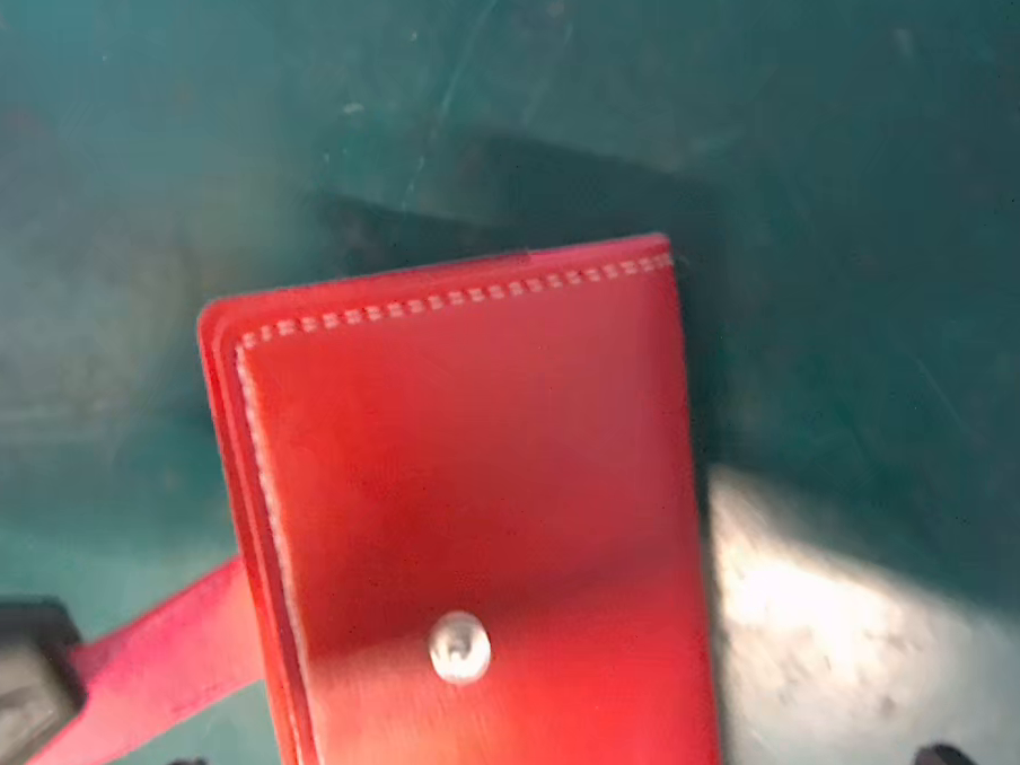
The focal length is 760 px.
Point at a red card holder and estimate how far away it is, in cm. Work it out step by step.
Position in the image: (455, 433)
Endpoints: (263, 658), (703, 587)
Size in the image = √((703 - 263)² + (658 - 587)²) = 446 px
Physical size ≈ 6.9 cm
Depth = focal length × physical size / size in the image = 760 × 6.9 / 446 = 11.8 cm
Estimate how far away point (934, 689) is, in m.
0.13
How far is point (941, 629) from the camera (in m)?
0.13
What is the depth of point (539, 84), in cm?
13.6
